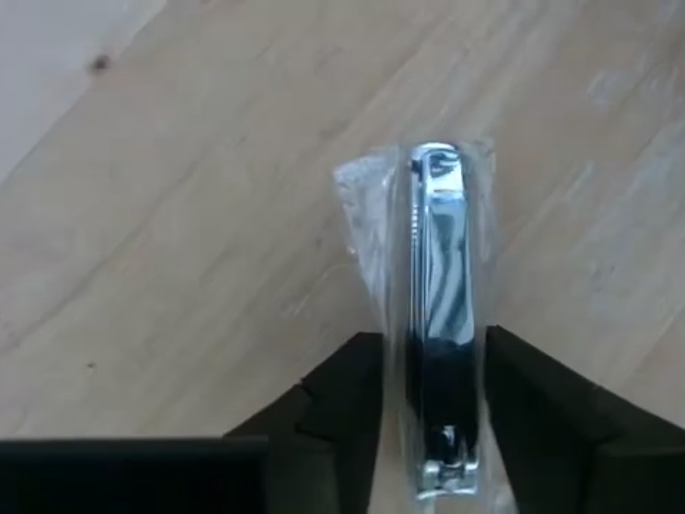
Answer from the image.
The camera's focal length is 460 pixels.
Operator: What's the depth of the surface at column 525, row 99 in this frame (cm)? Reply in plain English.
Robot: From the lens, the surface at column 525, row 99 is about 8.4 cm away.
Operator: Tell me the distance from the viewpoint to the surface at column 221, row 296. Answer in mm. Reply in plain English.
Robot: The distance from the camera to the surface at column 221, row 296 is 90 mm.
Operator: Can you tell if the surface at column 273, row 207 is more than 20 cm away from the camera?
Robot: No.
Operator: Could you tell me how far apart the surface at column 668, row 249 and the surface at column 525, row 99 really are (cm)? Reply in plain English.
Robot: The real-world distance between the surface at column 668, row 249 and the surface at column 525, row 99 is approximately 4.3 cm.
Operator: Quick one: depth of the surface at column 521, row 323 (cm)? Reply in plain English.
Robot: The depth of the surface at column 521, row 323 is 9.0 cm.
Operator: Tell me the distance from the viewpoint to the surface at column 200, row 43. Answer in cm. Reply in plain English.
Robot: From the viewpoint of this photo, the surface at column 200, row 43 is 8.3 cm away.
